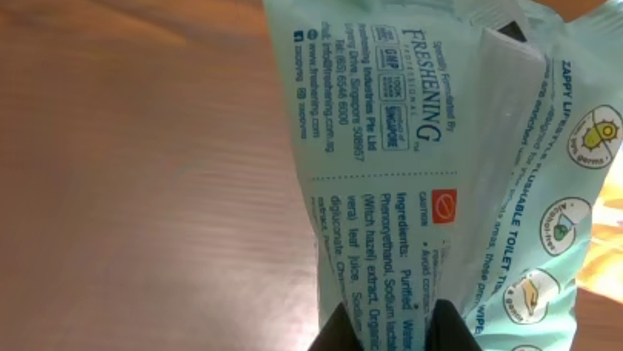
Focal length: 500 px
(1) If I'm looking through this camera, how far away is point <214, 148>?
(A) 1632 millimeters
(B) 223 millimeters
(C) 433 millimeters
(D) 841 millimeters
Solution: B
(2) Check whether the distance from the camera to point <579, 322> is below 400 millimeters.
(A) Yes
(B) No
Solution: A
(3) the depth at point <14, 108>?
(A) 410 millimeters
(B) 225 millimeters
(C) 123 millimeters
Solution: B
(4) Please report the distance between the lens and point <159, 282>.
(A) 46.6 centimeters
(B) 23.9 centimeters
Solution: B
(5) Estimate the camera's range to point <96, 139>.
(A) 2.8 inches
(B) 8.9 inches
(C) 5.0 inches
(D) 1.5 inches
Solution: B
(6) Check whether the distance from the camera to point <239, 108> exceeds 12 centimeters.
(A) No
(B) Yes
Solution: B
